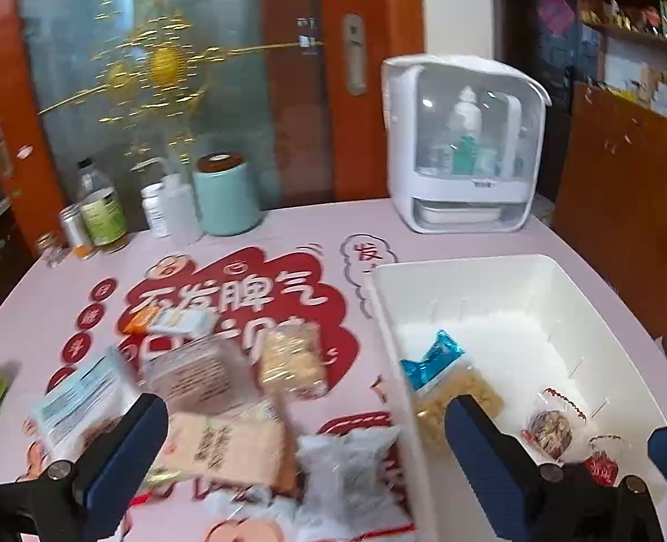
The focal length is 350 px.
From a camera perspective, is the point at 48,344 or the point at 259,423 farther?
the point at 48,344

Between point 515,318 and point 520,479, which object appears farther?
point 515,318

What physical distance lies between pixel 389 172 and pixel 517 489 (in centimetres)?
63.7

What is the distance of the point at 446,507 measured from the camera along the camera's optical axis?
0.761 feet

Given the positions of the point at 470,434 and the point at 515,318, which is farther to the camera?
the point at 515,318

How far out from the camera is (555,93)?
7.028 feet

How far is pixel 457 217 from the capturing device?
57.0 centimetres

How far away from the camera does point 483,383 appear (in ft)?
0.999

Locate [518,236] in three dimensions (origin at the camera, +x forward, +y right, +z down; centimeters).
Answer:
(58.9, 35.0, -7.0)

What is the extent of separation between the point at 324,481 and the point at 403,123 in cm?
48.0

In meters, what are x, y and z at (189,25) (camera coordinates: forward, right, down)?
(0.484, -0.250, -0.467)

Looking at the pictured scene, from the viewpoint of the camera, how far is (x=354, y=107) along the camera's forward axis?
2.042ft

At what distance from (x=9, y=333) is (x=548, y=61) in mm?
3488

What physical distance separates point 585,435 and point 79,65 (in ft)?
3.230

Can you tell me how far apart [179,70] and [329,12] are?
0.972ft

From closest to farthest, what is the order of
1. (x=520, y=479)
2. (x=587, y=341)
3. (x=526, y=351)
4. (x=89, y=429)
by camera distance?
(x=520, y=479), (x=89, y=429), (x=587, y=341), (x=526, y=351)

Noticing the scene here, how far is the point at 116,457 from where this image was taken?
0.065 m

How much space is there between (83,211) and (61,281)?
0.479ft

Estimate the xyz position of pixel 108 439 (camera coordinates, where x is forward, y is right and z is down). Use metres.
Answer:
(0.071, -0.061, 0.045)

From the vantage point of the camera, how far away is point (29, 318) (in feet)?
1.427

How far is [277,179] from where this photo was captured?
28.16 inches

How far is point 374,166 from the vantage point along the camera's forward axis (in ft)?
2.279

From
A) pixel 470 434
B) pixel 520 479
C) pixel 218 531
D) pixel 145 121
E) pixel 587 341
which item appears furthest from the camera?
pixel 145 121
